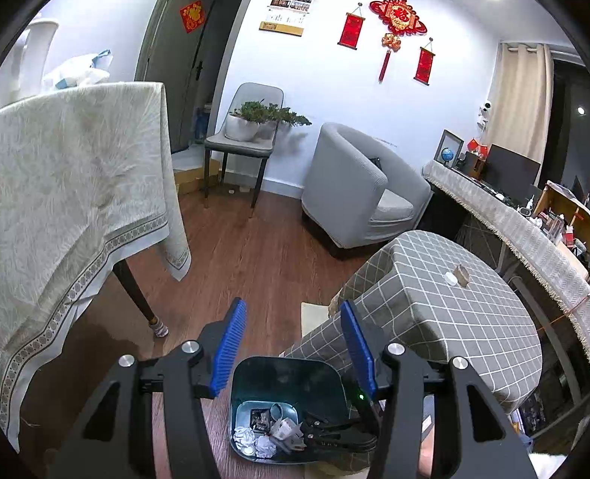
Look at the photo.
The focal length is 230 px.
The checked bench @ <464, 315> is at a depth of 30 centimetres.
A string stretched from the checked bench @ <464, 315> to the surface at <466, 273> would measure 14 centimetres.
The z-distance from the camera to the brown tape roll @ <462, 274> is 38 centimetres.
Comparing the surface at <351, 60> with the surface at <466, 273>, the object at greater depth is the surface at <351, 60>.
